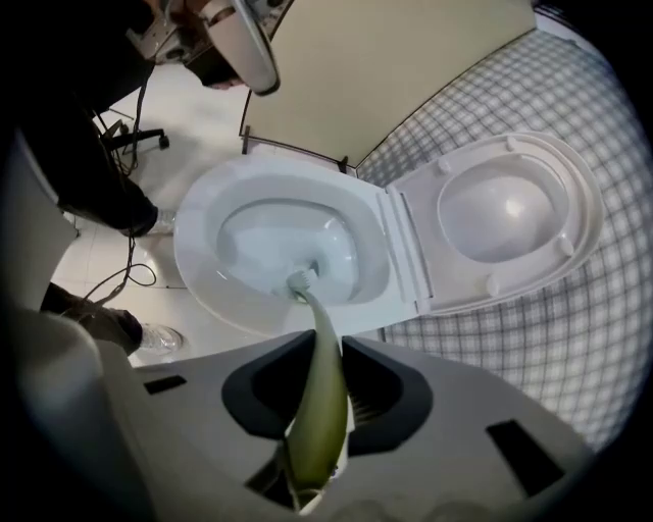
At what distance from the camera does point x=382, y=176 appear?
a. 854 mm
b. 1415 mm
a
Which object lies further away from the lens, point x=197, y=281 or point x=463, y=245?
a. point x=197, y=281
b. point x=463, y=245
b
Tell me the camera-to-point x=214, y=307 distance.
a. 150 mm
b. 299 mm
a
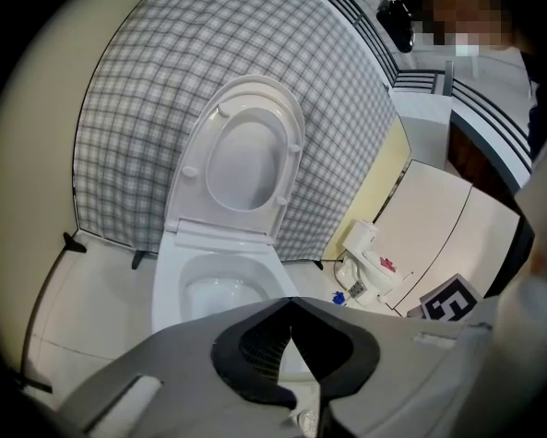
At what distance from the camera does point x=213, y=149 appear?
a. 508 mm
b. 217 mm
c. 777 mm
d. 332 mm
d
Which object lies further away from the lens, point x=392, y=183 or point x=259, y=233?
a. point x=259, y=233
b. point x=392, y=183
b
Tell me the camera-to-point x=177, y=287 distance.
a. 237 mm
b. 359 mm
a
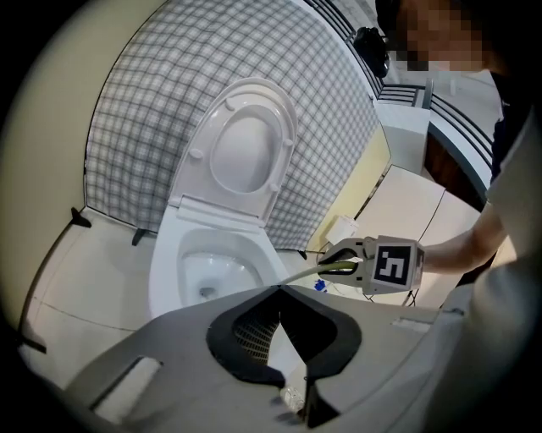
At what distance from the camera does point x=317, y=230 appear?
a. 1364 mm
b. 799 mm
a
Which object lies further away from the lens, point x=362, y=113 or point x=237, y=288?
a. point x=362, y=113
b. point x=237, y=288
a
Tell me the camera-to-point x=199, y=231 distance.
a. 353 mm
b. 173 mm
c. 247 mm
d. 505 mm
a
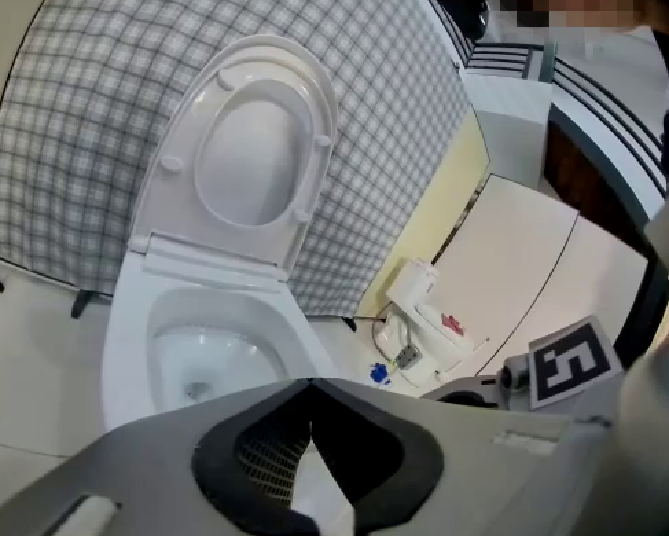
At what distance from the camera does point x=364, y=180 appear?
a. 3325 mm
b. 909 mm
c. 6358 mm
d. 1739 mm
b
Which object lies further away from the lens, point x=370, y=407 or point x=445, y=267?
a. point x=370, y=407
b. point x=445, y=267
b
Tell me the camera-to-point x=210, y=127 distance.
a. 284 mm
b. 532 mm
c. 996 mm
a
